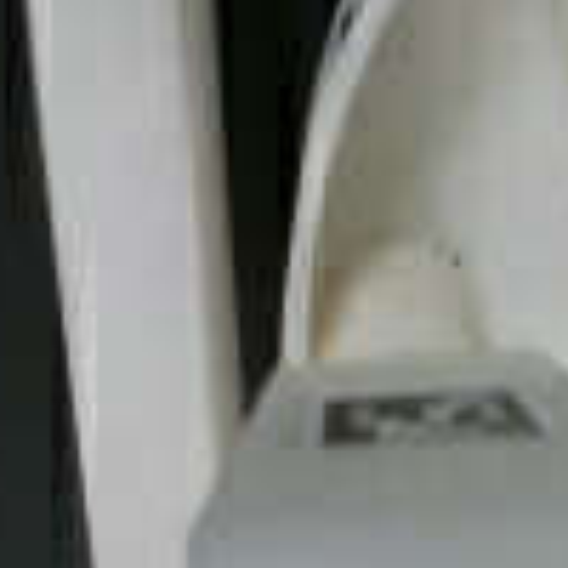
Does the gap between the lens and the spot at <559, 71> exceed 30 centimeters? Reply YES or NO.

NO.

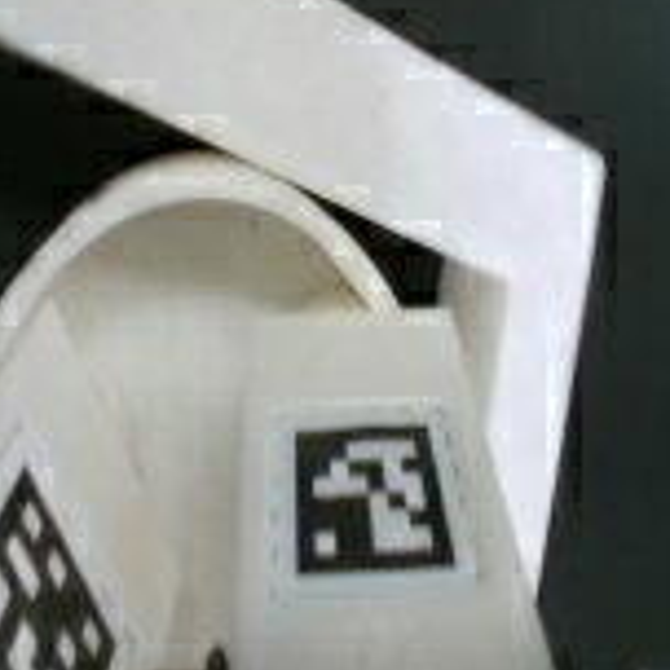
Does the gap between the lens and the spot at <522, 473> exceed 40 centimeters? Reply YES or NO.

NO.

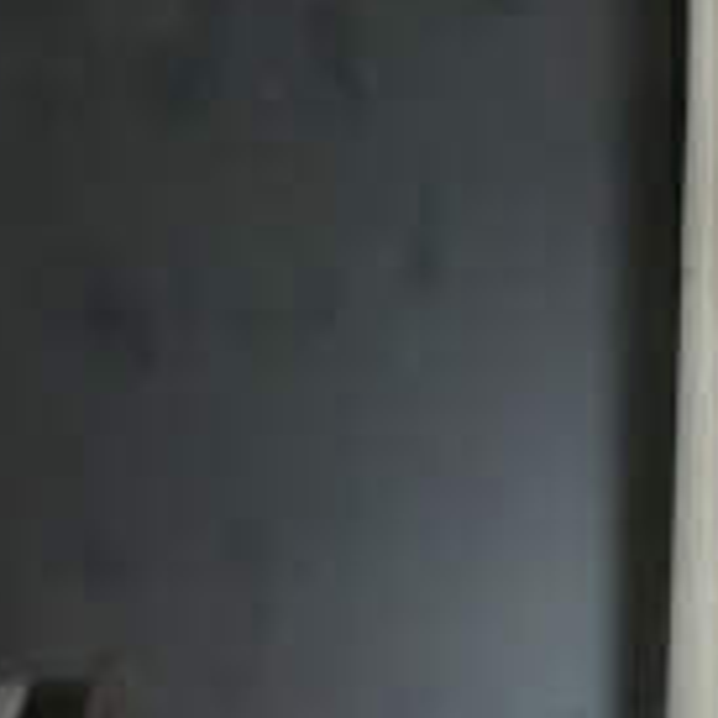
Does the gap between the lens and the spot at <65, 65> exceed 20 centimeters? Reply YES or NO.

NO.

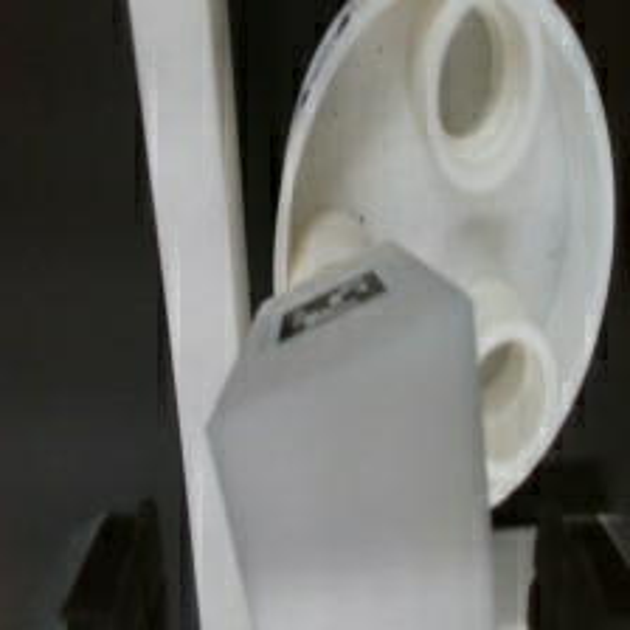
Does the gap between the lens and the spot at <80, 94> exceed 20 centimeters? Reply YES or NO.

NO.

